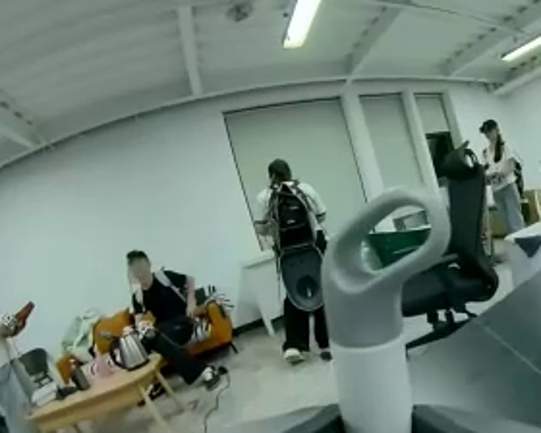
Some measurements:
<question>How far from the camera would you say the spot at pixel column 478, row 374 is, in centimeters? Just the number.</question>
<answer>18.2</answer>
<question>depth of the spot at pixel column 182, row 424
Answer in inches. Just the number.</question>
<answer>66.4</answer>
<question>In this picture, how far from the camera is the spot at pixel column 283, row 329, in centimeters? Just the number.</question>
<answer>295.1</answer>
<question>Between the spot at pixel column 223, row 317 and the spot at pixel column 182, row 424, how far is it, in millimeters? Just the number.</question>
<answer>1129</answer>
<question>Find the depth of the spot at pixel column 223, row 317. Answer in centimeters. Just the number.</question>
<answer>274.3</answer>
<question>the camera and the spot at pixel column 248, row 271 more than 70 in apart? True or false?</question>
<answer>true</answer>
